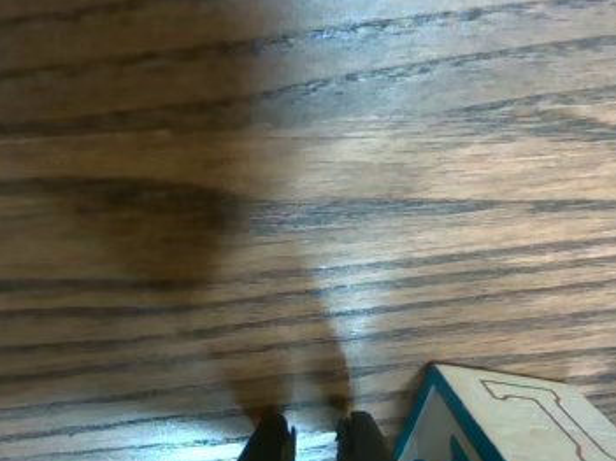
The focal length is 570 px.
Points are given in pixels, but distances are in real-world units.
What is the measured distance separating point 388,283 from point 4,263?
0.058 meters

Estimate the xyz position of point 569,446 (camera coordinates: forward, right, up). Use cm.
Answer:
(8.4, 3.9, -3.2)

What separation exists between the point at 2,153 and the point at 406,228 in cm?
5.9

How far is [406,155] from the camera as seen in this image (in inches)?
3.39

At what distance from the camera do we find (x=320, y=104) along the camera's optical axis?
0.265ft

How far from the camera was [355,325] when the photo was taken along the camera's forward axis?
9.5 centimetres

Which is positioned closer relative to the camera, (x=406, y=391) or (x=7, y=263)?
(x=7, y=263)

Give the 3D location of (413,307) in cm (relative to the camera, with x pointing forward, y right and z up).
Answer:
(9.6, 1.8, -1.3)

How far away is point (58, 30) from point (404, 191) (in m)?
0.052

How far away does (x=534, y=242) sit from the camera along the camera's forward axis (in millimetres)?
96

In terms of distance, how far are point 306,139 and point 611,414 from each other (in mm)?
86

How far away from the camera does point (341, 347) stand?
9.6 cm

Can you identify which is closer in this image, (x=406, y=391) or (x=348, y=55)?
(x=348, y=55)

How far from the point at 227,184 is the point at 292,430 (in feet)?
0.149

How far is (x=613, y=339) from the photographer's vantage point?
107 millimetres

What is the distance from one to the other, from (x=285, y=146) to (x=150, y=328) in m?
0.035

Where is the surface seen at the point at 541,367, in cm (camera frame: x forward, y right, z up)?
(10.6, 4.4, -2.6)

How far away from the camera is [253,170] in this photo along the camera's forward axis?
8.2cm

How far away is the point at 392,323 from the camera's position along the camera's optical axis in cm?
9.6

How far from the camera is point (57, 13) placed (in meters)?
0.070

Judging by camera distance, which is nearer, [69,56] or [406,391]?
[69,56]
